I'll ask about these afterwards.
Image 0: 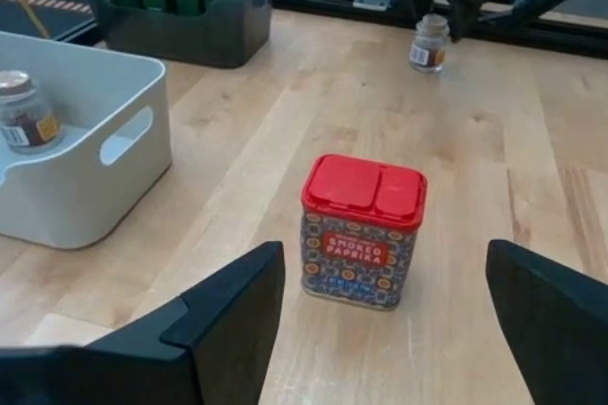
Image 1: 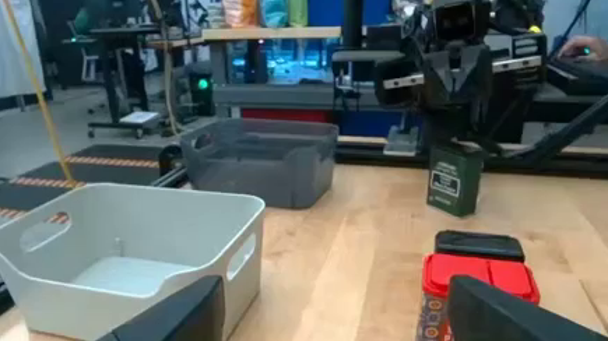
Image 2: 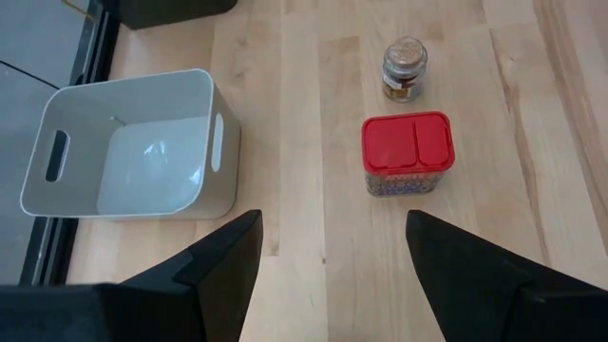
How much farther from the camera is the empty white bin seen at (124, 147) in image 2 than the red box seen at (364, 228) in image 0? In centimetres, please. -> 15.2 cm
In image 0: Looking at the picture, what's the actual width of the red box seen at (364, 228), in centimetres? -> 6.2 cm
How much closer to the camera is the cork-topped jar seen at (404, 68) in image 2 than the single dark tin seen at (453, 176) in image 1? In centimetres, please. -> 25.7 cm
